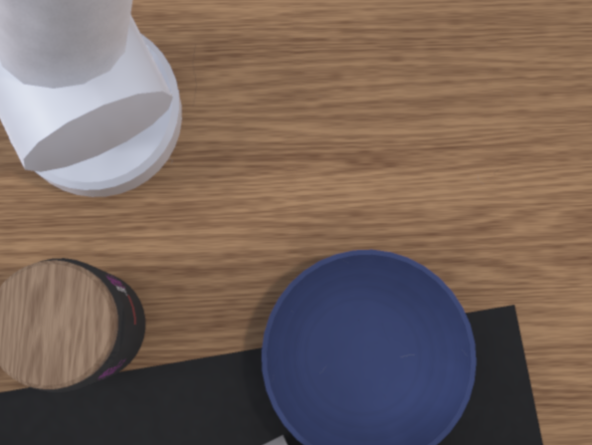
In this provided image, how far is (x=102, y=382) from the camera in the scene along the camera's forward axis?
1.731 feet

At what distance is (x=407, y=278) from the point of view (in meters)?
0.529

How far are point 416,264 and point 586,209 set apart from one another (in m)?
0.127

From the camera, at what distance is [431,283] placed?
0.523m

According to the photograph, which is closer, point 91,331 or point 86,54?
point 86,54

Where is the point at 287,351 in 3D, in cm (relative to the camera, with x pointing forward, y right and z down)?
(52.6, -0.5, 7.8)

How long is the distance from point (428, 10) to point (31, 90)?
287mm

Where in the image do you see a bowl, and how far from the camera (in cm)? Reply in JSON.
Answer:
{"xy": [368, 358], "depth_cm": 53.7}

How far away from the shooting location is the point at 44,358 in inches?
15.97

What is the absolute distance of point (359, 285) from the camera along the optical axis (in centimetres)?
53.7

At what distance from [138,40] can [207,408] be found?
23.2cm

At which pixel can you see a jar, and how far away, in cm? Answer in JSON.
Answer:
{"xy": [64, 325], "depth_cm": 40.8}

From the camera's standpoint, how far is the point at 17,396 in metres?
0.523

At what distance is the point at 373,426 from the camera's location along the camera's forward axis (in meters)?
0.527

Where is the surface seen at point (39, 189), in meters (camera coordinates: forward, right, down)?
(0.539, -0.161, -0.021)

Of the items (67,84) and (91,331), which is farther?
(91,331)

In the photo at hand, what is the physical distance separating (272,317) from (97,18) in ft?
0.765

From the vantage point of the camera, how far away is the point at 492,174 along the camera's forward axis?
561mm
